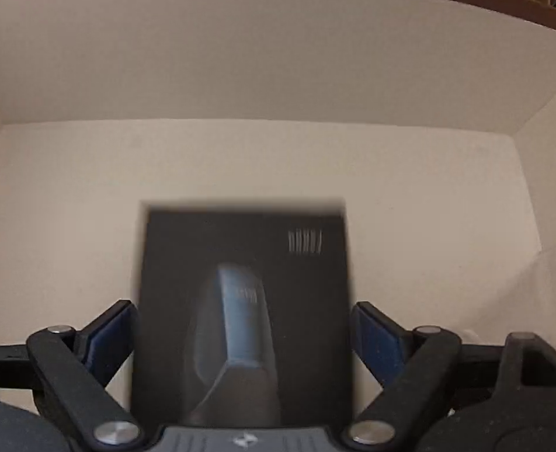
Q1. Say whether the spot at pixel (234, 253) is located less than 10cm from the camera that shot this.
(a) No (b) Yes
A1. a

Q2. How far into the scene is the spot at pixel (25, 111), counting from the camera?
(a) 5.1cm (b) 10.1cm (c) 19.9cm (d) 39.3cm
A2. c

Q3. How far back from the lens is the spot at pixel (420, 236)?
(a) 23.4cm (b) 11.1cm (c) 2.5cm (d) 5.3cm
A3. a

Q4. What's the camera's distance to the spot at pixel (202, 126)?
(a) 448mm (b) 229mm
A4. b

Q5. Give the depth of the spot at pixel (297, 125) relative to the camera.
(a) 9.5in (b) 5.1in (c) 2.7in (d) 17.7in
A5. a

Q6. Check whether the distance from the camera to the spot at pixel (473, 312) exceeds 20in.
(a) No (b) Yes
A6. a

